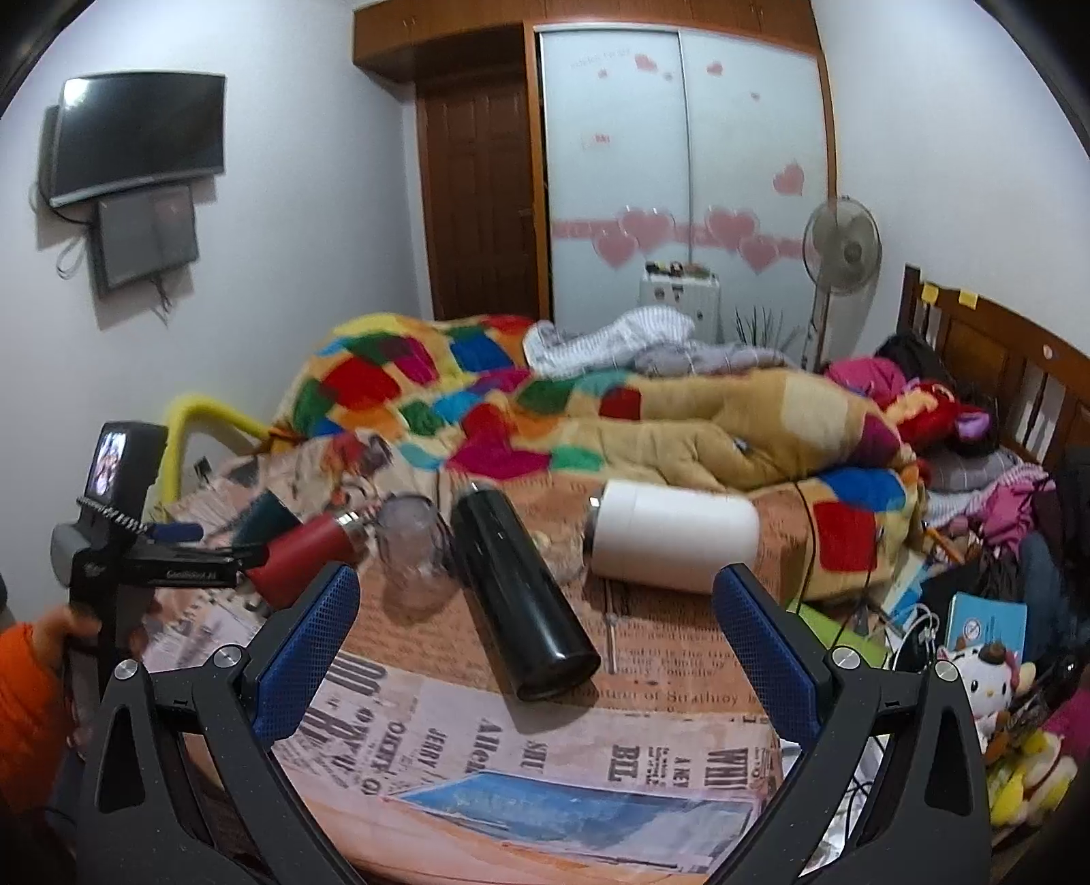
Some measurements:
[request] For a 7.8 cm opening, is the black flask at (543, 643) narrow enough? Write 1 for yes and 0 for no.
[reply] 1
[request] Pick the nearer of the black flask at (543, 643) and the cloth at (554, 355).
[reply] That's the black flask.
[request] How far is the cloth at (554, 355) located from the black flask at (543, 643)? I need it in cm.
[reply] They're about 87.0 cm apart.
